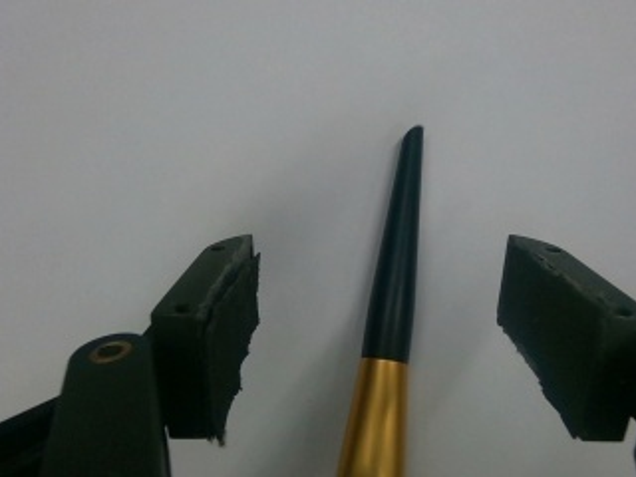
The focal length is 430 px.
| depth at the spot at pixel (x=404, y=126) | 0.196 m |
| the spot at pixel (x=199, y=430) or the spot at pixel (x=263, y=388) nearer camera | The spot at pixel (x=199, y=430) |
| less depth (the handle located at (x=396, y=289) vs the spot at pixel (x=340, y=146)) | The handle located at (x=396, y=289) |
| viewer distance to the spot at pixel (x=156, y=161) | 0.207 m |
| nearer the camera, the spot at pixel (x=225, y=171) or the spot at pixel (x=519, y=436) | The spot at pixel (x=519, y=436) |
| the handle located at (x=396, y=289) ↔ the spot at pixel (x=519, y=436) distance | 0.066 m |
